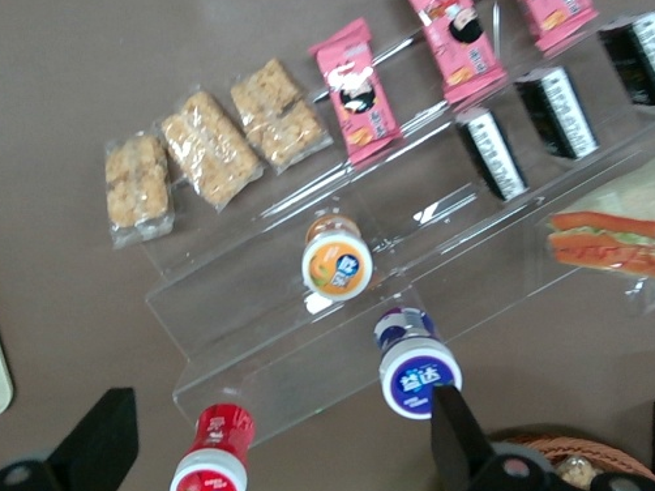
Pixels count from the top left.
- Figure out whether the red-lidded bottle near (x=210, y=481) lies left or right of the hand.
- It's left for the red-lidded bottle near (x=210, y=481).
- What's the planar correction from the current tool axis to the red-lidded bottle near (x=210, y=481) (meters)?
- You'd move 0.071 meters left and 0.163 meters down.
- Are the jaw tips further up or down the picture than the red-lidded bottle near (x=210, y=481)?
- In the picture, the jaw tips appear further up.
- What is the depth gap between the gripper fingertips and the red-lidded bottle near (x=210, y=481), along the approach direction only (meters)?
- Approximately 0.189 meters.
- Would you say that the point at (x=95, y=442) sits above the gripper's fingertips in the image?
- No.
